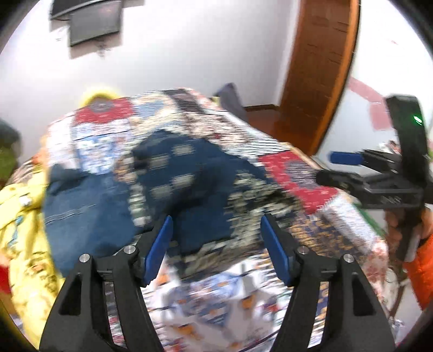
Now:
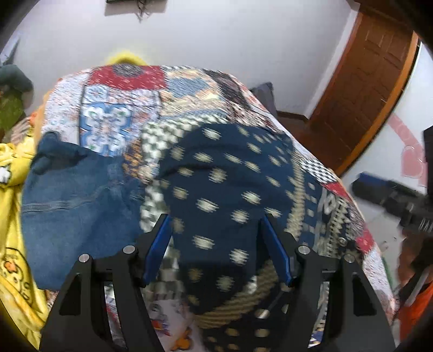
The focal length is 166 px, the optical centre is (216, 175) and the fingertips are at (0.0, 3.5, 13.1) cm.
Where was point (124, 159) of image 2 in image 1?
[114, 173]
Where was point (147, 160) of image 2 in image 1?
[129, 169]
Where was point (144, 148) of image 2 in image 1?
[126, 161]
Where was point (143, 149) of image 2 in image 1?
[125, 162]
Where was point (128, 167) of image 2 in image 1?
[117, 177]
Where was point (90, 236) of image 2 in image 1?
[97, 230]
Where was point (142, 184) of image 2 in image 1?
[128, 184]
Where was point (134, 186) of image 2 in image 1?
[123, 187]
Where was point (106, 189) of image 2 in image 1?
[104, 194]
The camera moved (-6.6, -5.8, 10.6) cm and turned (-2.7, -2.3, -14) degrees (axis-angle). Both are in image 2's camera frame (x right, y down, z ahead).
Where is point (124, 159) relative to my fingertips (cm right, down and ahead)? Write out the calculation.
In image 1: (114, 173)
Lens distortion: too large to triangulate
Estimated depth ≈ 29.4 cm
Right of the camera ≈ -18.4 cm
Down from the camera ≈ -3.0 cm
Offset = (right, down, depth) - fingertips = (-18.4, -3.0, 29.4) - (0.0, 3.5, 13.1) = (-18.4, -6.5, 16.3) cm
Between the fingers? no
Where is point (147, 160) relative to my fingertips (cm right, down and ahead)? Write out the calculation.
In image 1: (129, 169)
Lens distortion: too large to triangulate
Estimated depth ≈ 28.2 cm
Right of the camera ≈ -12.5 cm
Down from the camera ≈ -2.6 cm
Offset = (right, down, depth) - fingertips = (-12.5, -2.6, 28.2) - (0.0, 3.5, 13.1) = (-12.5, -6.1, 15.1) cm
Between the fingers? no
